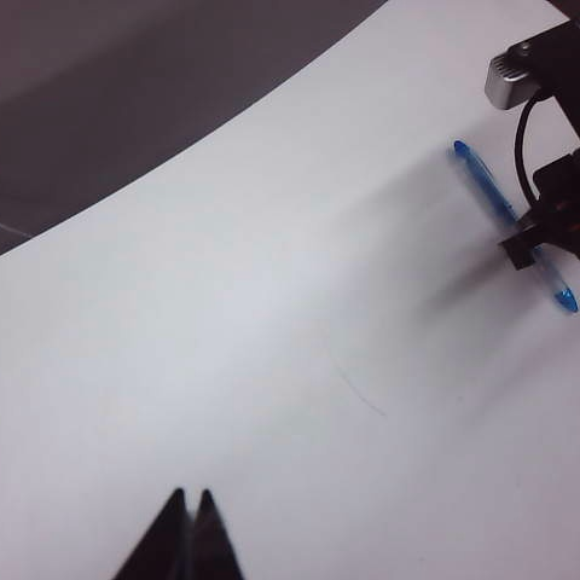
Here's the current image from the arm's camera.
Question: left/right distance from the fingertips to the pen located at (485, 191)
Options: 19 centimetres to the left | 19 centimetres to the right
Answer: 19 centimetres to the right

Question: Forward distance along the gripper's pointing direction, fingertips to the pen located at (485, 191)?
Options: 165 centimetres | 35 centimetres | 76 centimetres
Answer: 35 centimetres

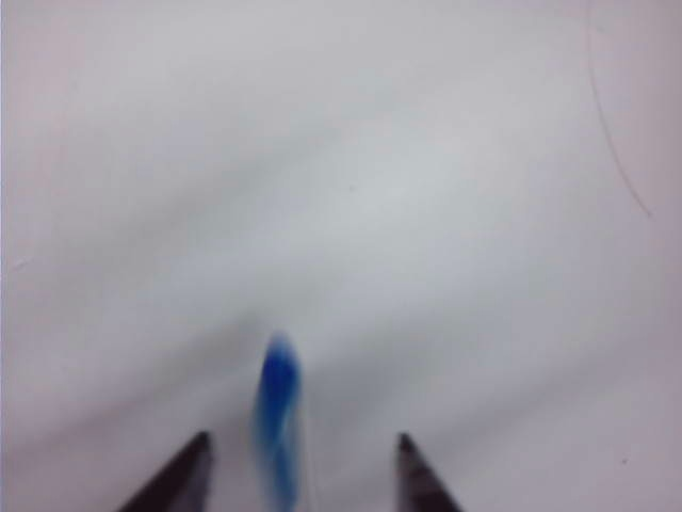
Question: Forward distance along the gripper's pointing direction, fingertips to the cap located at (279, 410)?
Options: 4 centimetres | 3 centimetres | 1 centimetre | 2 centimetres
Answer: 4 centimetres

